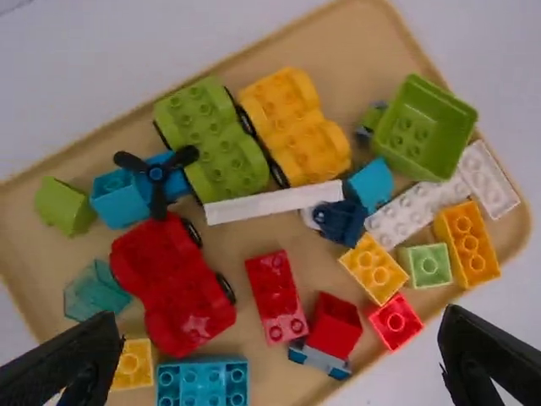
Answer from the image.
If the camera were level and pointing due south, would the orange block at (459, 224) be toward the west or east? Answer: West
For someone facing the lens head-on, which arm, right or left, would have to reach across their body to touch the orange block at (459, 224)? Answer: Right
